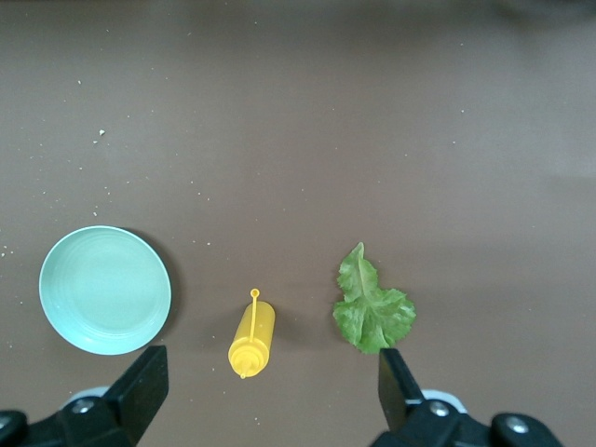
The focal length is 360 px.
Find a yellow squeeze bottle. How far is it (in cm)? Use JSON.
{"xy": [251, 345], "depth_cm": 41.3}
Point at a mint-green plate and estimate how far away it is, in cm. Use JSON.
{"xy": [104, 281], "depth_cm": 55.0}
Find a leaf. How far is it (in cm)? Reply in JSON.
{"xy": [375, 317], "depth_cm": 54.9}
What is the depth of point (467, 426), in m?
0.101
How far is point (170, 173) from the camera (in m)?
0.537
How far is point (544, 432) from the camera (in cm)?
9.3
